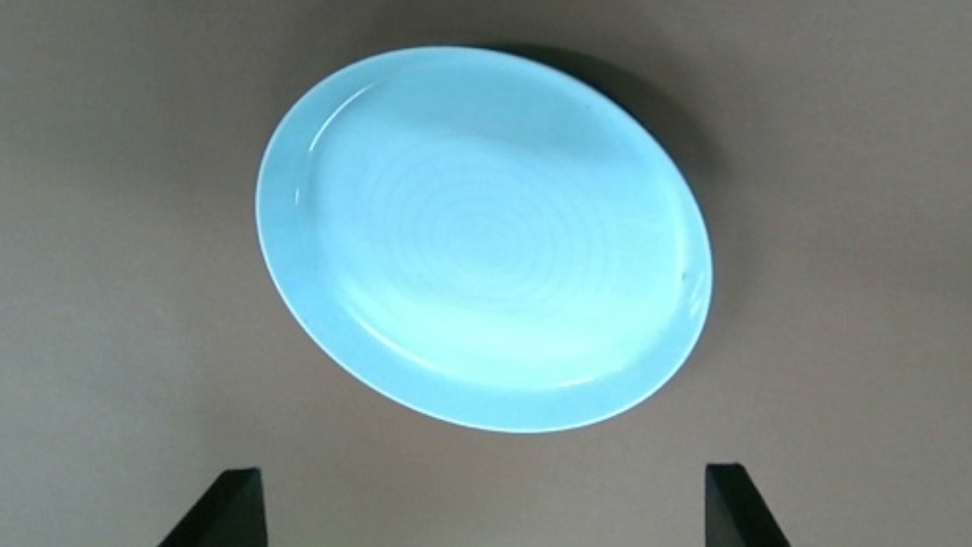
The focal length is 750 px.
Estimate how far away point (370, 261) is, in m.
0.330
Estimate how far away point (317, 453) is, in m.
0.416
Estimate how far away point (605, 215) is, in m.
0.292
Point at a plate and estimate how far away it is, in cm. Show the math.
Position in the image: (480, 232)
Endpoints: (261, 165), (706, 313)
Span in pixels = sqrt((706 - 261)^2 + (313 - 165)^2) = 469 px
Actual span ≈ 18.6 cm
Depth = focal length * actual span / span in pixels = 750 * 18.6 / 469 = 29.7 cm
